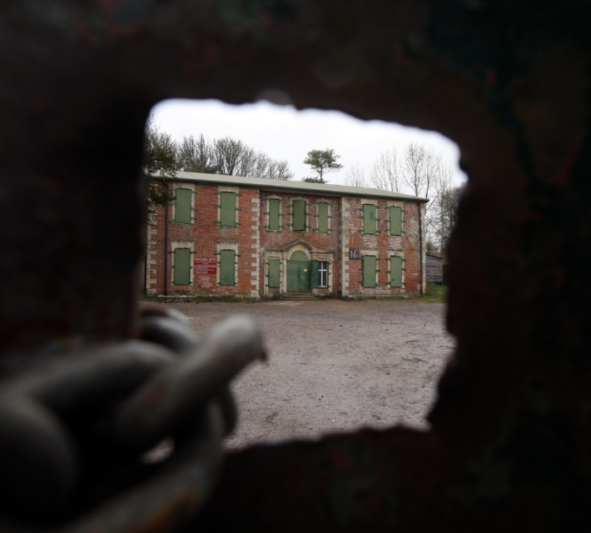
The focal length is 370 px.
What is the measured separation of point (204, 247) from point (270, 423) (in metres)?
14.2

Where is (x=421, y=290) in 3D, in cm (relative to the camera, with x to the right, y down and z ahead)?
(697, 131, 2044)

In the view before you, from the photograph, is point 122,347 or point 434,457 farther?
point 434,457

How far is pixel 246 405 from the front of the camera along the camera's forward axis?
13.7 feet

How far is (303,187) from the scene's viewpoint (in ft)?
61.5

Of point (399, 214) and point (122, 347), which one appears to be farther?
point (399, 214)

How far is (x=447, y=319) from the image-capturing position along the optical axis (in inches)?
26.8

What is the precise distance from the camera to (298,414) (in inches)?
155

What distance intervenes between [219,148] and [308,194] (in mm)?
14713

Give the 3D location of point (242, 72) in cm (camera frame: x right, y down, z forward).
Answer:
(-8, -29, 54)

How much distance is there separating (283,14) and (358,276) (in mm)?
19076

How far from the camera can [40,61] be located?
430 mm

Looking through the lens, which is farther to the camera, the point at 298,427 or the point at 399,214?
the point at 399,214

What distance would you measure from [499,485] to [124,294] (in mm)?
651

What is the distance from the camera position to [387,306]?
1597 cm

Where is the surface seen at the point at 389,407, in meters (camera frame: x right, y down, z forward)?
(1.06, 1.59, 4.16)

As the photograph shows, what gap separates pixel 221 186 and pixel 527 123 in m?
17.6

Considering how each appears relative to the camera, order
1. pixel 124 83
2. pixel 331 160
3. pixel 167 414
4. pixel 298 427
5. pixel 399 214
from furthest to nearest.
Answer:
1. pixel 331 160
2. pixel 399 214
3. pixel 298 427
4. pixel 124 83
5. pixel 167 414

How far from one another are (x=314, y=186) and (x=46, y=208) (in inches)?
762

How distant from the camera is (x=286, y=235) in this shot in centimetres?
1861

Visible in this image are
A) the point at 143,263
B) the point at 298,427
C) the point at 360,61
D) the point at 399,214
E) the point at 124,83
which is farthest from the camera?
the point at 399,214

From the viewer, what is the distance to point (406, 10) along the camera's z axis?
555mm

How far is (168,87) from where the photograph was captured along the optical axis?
20.0 inches
